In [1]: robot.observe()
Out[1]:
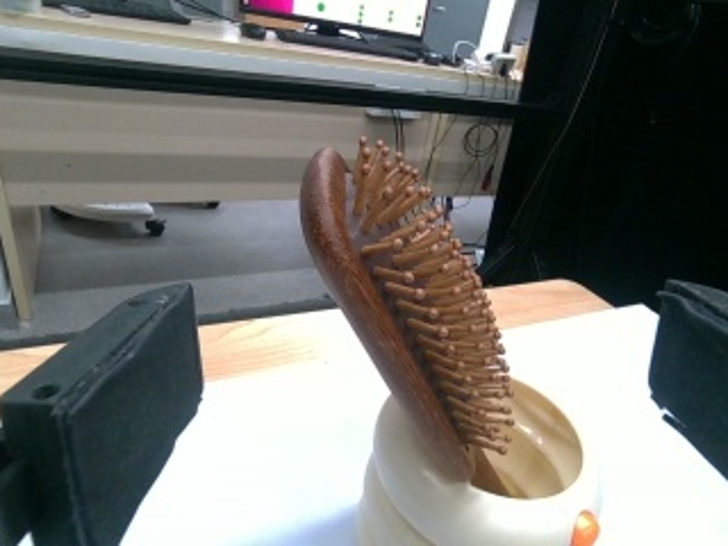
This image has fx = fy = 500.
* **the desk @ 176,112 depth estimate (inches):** 47.9
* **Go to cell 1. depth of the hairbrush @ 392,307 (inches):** 5.7
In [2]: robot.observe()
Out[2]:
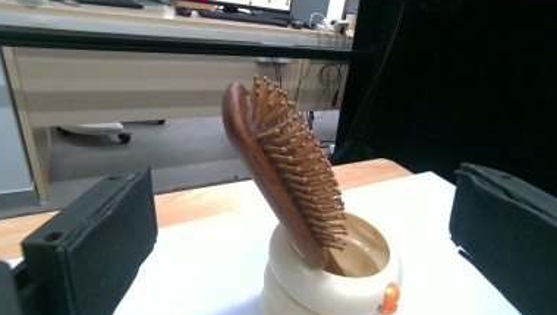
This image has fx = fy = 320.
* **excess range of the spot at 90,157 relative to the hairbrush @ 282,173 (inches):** 55.8
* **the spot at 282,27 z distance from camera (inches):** 60.6
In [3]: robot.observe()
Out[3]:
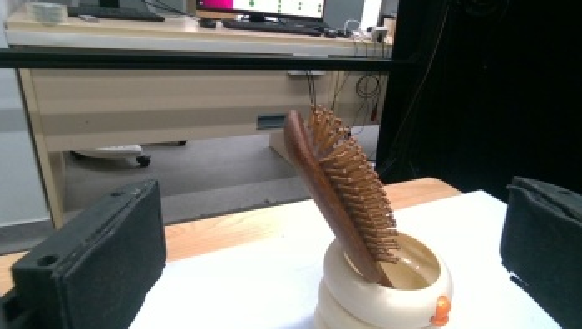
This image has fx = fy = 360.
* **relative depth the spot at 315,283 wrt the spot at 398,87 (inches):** -42.2
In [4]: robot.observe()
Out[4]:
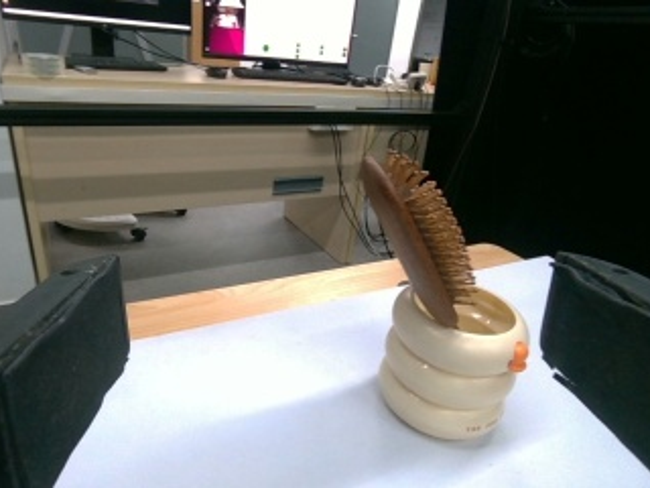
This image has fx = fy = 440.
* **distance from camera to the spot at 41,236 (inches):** 50.5
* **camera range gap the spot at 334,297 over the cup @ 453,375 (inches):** 8.8
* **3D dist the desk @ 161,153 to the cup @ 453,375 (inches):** 49.4
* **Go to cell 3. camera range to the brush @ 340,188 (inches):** 8.4
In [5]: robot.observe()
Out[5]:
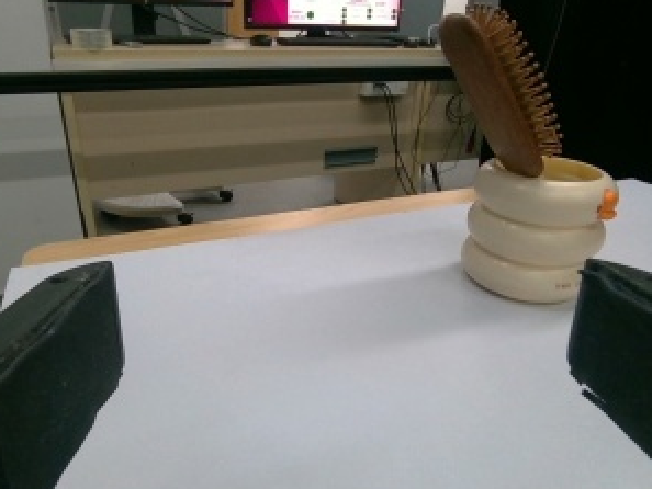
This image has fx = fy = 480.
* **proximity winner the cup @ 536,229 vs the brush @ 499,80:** brush
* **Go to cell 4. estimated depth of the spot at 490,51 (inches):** 55.3
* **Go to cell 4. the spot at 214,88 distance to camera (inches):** 52.6
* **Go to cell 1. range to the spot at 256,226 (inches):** 78.7
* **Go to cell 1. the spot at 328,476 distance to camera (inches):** 11.8
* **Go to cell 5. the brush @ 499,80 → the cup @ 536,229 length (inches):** 4.5
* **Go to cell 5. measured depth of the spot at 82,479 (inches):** 8.4
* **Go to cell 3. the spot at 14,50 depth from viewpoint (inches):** 32.7
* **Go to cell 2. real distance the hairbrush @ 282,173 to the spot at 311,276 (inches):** 3.3
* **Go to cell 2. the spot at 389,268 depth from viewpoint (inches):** 8.8
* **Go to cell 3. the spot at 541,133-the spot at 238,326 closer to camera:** spot at 238,326
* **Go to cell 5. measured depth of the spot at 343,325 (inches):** 13.6
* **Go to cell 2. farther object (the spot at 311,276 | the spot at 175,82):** spot at 175,82
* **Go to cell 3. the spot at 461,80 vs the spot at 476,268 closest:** spot at 476,268
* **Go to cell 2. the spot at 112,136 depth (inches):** 71.5
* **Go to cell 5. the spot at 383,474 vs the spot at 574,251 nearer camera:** spot at 383,474
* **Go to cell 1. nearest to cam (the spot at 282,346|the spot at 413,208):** spot at 413,208
